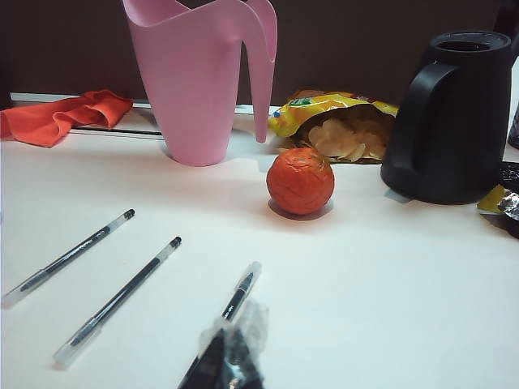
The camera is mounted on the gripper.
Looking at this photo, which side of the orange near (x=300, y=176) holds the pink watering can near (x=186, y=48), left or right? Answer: left
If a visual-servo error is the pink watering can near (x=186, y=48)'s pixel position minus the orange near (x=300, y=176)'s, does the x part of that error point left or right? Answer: left
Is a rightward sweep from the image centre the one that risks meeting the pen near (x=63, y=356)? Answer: no
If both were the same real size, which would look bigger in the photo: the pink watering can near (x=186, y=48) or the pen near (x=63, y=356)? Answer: the pen
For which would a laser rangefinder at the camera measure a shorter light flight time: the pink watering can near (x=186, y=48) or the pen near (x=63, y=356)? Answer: the pen
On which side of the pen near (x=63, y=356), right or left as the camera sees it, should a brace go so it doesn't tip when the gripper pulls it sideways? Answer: right
